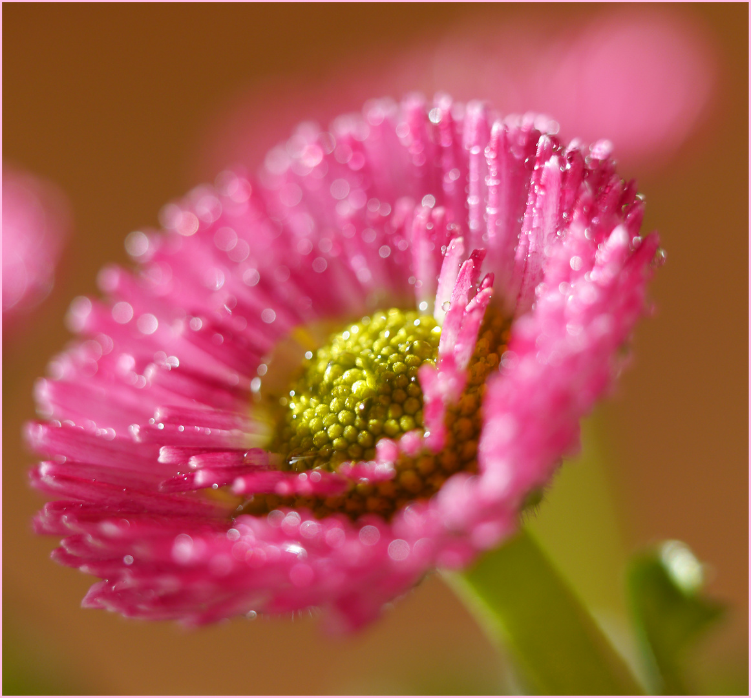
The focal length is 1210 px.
Give me the range from the camera to the pink flower at (398, 384).
A) 6.0 cm B) 3.1 cm C) 23.0 cm D) 11.7 cm
A)
what depth is the point at (393, 299) at
A) 68.4 cm B) 15.0 cm C) 32.0 cm D) 7.0 cm
D)
Find out if the point at (79, 320) is farther than 10 cm from the camera
A) No B) Yes
A)
Tell me how far into the scene the point at (353, 402) sits, measured from the camera.
A) 12.3 cm B) 1.5 cm C) 3.0 cm D) 6.1 cm
D)
Where along the depth axis is the point at (380, 373), counting from the camera?
A) 6.1 cm B) 3.3 cm
A)
Distance of the point at (393, 299) relative to the pink flower at (398, 384), in centimeters?
1.1 cm.
